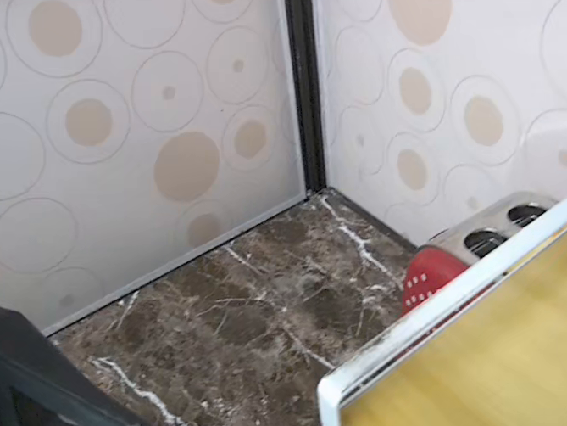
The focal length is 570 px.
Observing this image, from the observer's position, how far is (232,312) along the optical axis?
768 mm

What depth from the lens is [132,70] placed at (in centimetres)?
77.3

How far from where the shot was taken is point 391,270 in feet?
2.599

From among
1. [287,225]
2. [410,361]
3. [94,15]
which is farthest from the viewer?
[287,225]

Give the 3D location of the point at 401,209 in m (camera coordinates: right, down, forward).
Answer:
(0.184, -0.003, 0.862)

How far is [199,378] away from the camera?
0.690 meters

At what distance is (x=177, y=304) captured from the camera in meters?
0.793

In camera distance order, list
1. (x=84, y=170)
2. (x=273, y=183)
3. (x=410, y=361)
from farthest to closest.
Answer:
1. (x=273, y=183)
2. (x=84, y=170)
3. (x=410, y=361)

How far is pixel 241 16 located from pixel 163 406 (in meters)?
0.499

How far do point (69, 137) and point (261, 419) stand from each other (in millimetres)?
411

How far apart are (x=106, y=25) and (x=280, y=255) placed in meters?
0.360

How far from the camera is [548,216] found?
0.915 ft

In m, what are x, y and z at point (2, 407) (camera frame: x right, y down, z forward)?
(-0.106, 0.070, 0.224)

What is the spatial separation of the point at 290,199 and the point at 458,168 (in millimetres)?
353

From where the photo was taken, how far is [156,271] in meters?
0.903

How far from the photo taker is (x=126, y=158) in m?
0.815

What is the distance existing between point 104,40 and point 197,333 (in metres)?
0.359

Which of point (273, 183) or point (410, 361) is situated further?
point (273, 183)

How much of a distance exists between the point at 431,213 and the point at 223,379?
1.201ft

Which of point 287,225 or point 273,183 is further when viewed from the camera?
point 273,183

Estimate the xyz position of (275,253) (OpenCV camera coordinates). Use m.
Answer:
(-0.007, 0.059, 0.853)

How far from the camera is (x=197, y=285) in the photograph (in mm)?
816
